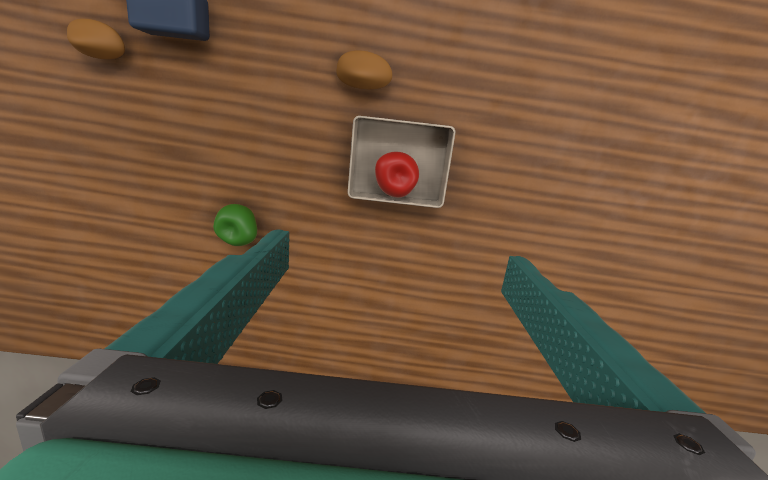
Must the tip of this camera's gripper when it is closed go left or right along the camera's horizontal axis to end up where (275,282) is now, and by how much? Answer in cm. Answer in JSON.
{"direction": "left", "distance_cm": 6.6}

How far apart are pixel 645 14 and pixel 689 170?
265 mm

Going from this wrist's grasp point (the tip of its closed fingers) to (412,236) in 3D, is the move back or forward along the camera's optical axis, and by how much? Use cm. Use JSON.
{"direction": "forward", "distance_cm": 43.8}

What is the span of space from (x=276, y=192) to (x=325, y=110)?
169mm

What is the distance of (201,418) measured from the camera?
0.062m

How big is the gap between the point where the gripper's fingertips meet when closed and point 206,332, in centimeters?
11.6

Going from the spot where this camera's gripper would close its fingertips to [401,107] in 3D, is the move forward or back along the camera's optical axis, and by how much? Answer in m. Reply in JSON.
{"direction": "forward", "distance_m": 0.370}

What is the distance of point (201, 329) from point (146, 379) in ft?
0.137

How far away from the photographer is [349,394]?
0.071 metres

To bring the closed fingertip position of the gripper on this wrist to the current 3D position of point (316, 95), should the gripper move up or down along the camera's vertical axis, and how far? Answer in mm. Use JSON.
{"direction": "up", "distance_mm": 252}

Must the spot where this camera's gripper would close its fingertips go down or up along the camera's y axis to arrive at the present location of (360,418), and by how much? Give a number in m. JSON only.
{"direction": "down", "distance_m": 0.021}

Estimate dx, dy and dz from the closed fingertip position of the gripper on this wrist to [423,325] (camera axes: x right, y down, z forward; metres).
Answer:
(0.072, 0.160, 0.495)

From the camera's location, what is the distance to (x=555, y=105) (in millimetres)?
571

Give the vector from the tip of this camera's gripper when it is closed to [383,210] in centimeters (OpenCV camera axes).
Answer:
(-0.9, -6.7, 42.5)

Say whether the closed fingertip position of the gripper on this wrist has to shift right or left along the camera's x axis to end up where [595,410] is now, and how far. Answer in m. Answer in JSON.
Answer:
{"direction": "right", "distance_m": 0.037}

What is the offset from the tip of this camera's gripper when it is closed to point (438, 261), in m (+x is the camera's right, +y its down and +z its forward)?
(0.095, 0.028, 0.452)

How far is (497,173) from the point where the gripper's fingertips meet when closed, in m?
0.460

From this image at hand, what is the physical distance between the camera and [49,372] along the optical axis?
1.742m

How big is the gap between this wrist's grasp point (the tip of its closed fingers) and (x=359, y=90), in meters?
0.449

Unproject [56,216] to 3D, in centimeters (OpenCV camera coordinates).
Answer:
(-61.4, -4.4, 65.3)
